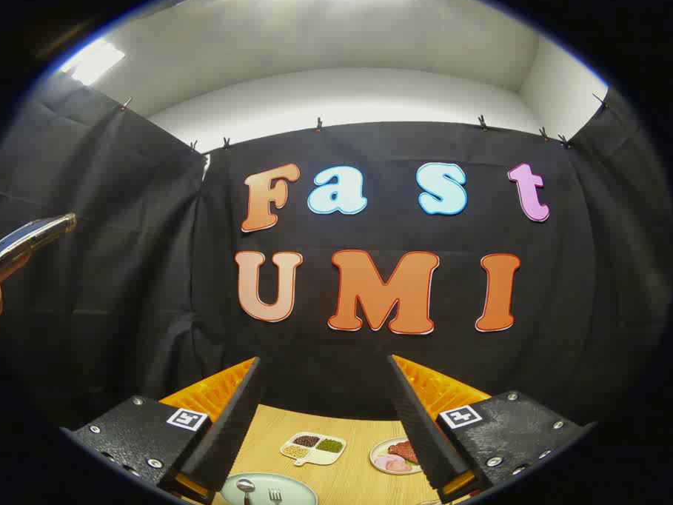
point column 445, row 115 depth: 906 millimetres
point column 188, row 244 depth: 992 millimetres
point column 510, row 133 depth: 733 millimetres
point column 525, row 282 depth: 669 millimetres
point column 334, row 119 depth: 1067 millimetres
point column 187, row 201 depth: 1005 millimetres
